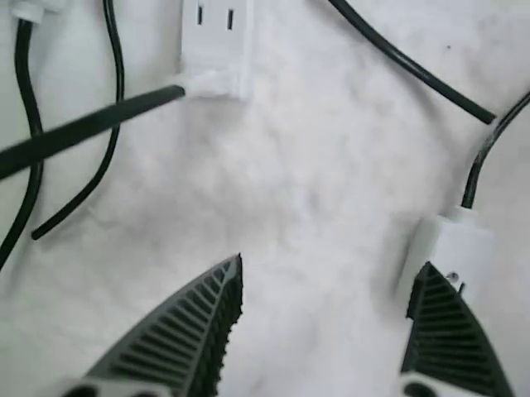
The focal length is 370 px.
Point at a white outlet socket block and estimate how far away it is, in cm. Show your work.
Location: (218, 26)
Endpoints: (182, 48), (252, 50)
Apparent size = √((252 - 182)² + (50 - 48)²) = 70 px
Real size ≈ 3.0 cm
Distance = focal length × real size / apparent size = 370 × 3.0 / 70 = 15.9 cm
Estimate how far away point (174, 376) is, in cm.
8.0
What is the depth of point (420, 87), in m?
0.170
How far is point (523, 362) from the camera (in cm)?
20.1
